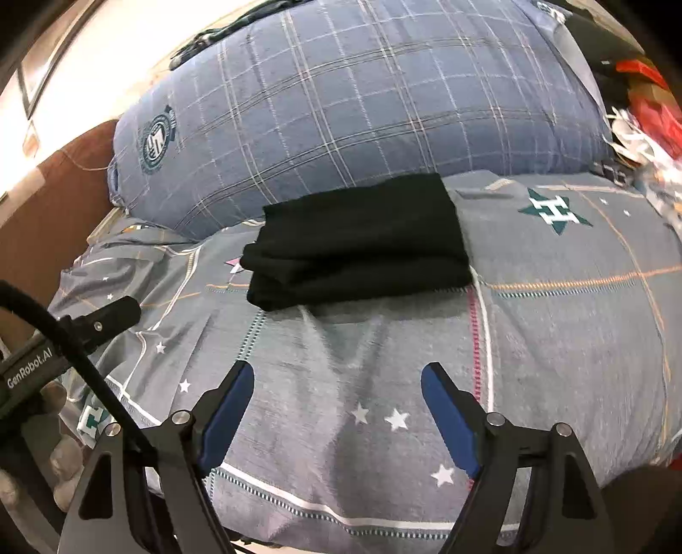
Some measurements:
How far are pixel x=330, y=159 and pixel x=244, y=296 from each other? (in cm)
28.9 centimetres

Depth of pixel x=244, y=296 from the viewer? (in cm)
31.1 centimetres

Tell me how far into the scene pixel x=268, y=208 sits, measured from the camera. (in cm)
30.4 centimetres

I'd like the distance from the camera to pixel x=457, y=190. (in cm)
31.3 centimetres

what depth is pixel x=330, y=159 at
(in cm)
42.7 centimetres

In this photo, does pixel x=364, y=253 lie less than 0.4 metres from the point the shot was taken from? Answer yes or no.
Yes

